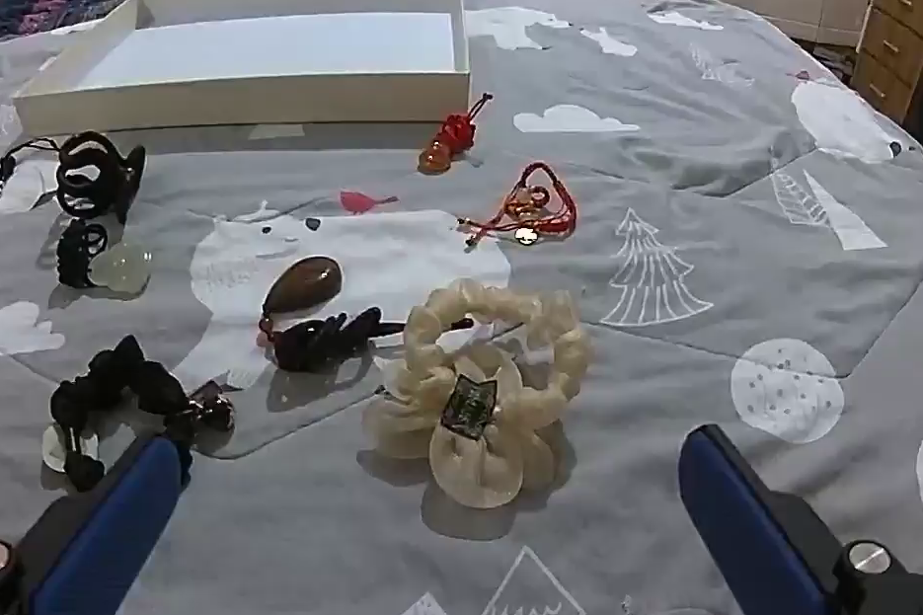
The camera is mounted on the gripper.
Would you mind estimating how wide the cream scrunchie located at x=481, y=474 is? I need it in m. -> 0.057 meters
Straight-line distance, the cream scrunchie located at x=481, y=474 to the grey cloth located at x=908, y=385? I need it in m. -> 0.208 meters
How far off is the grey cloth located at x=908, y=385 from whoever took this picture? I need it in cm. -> 21.1 centimeters
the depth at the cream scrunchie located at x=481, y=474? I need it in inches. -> 7.3 inches
